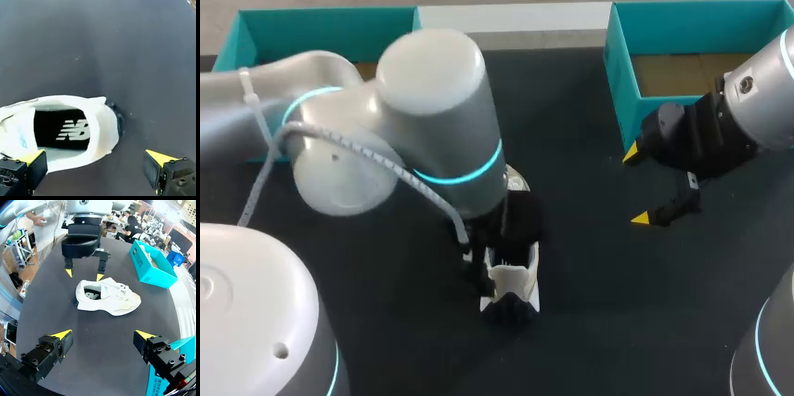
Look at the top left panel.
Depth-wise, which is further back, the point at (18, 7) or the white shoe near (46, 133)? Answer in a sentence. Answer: Of the point at (18, 7) and the white shoe near (46, 133), the camera is farther from the point at (18, 7).
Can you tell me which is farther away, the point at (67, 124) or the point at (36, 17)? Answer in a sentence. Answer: Of the point at (67, 124) and the point at (36, 17), the more distant from the viewpoint is the point at (36, 17).
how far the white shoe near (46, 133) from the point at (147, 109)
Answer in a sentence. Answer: The distance of the white shoe near (46, 133) from the point at (147, 109) is about 17.2 centimeters.
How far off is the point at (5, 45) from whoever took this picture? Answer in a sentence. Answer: Relative to the camera, the point at (5, 45) sits at a depth of 26.8 centimeters.
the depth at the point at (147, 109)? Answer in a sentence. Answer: The point at (147, 109) appears at a camera distance of 22.7 centimeters.
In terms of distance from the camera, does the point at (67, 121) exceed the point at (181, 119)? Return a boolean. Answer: false
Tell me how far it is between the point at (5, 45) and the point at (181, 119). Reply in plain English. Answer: Straight-line distance, the point at (5, 45) to the point at (181, 119): 43.1 centimeters.
